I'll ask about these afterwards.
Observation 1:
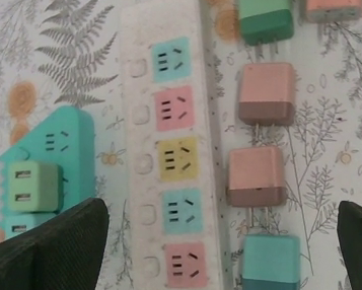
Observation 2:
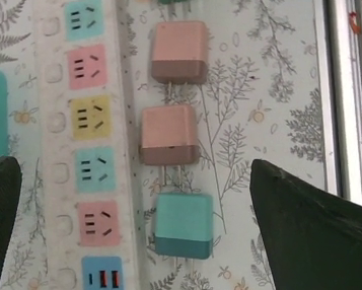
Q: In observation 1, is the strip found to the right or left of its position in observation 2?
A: right
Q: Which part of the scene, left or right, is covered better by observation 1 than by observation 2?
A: left
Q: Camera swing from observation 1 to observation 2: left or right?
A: right
